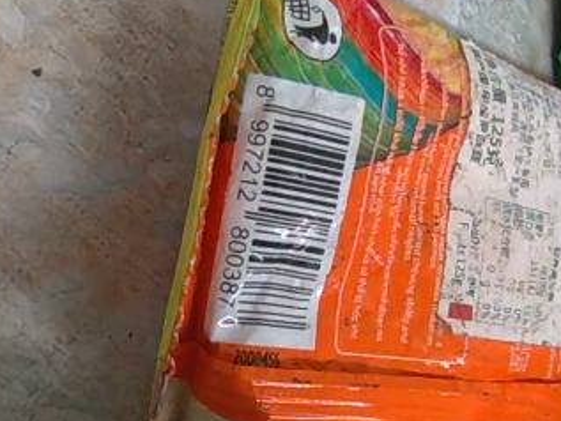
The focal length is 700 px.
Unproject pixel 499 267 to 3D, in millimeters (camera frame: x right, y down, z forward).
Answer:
(35, 10, 119)

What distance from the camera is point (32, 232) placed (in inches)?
3.68

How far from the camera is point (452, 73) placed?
11.2 cm

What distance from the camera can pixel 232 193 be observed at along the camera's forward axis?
0.296ft

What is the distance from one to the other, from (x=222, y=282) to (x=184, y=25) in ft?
0.15

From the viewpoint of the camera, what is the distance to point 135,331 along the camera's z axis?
106 millimetres

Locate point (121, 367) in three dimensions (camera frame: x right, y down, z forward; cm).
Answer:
(-2.5, 2.4, 10.5)

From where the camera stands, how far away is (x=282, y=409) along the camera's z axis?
9.4 cm

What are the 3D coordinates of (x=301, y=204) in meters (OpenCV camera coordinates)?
(0.003, -0.001, 0.094)

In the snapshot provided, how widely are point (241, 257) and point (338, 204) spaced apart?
0.02 meters

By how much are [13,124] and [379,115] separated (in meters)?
0.05

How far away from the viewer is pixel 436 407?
111 mm

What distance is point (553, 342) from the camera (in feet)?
0.43

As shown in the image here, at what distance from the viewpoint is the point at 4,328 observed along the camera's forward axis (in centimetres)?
9.1

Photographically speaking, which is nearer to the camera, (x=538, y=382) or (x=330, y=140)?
(x=330, y=140)

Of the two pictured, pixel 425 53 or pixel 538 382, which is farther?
pixel 538 382

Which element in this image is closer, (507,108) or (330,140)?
(330,140)

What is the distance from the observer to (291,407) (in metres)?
0.10

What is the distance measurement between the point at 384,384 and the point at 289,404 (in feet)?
0.06

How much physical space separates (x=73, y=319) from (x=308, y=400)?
3.6 centimetres

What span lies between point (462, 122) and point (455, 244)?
0.02m
